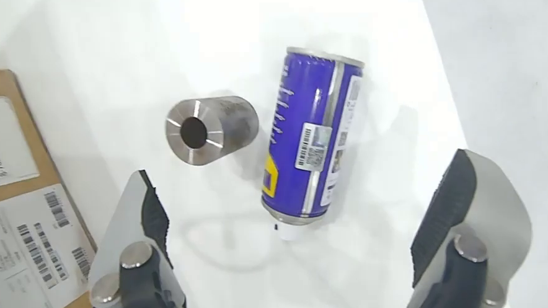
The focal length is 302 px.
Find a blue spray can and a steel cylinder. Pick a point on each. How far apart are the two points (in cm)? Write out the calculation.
Blue spray can: pixel (310, 136), depth ≈ 15.9 cm
Steel cylinder: pixel (212, 123), depth ≈ 16.4 cm
Difference in the image plane ≈ 5.4 cm
Depth difference = 16.4 − 15.9 = 0.5 cm
Straight-line distance = √(difference in the image plane² + depth difference²) = √(5.4² + 0.5²) = 5.4 cm
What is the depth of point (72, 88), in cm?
25.0
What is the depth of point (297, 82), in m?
0.155
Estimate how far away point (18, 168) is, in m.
0.244
